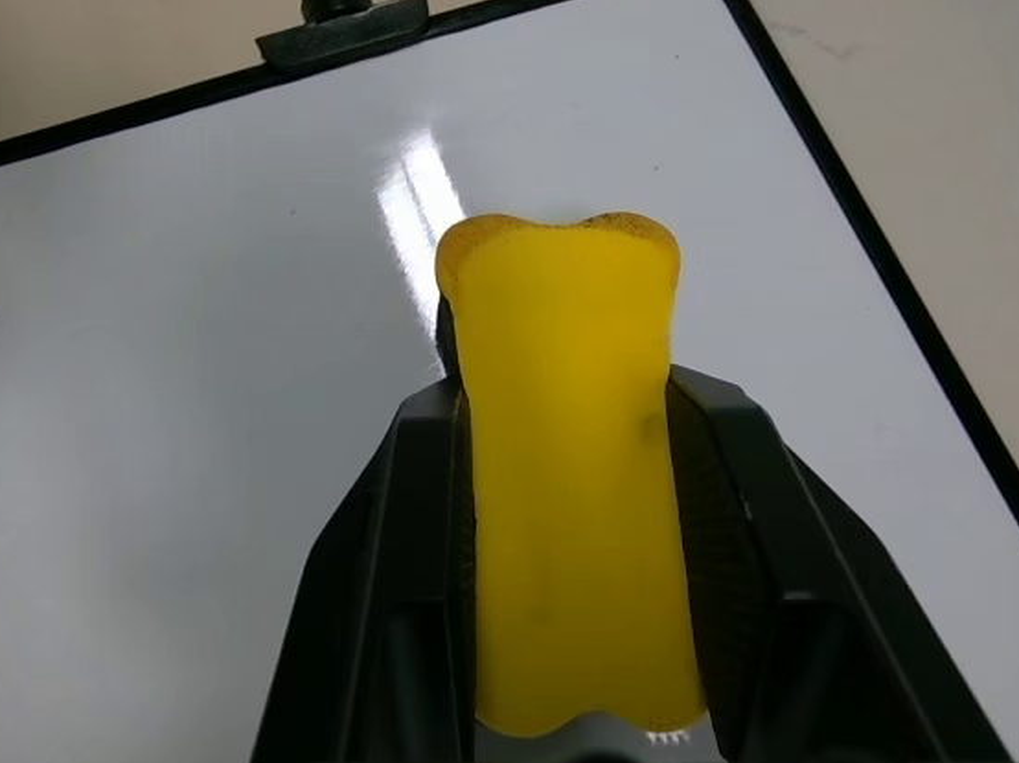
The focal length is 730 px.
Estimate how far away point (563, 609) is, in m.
0.085
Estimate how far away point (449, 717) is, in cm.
6.4
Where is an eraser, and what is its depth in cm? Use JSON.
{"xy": [569, 502], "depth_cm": 8.8}
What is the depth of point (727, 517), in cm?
7.1
